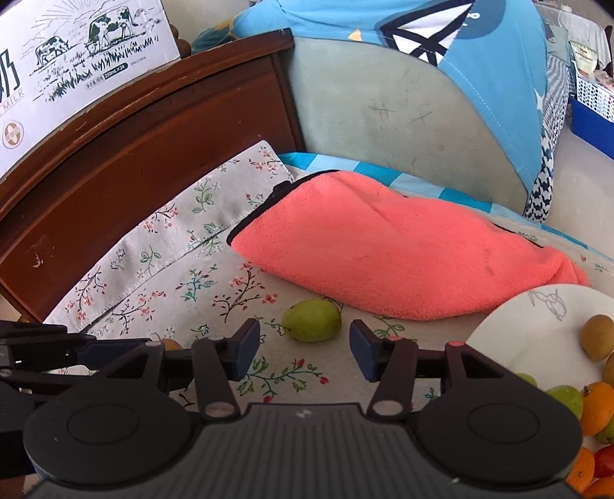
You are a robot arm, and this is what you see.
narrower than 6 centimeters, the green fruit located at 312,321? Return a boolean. true
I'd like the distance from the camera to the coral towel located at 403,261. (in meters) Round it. approx. 0.18 meters
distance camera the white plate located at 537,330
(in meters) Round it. approx. 0.13 meters
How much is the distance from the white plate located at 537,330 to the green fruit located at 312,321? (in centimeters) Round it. approx. 14 centimeters
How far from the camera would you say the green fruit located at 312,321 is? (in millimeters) approx. 167 millimeters
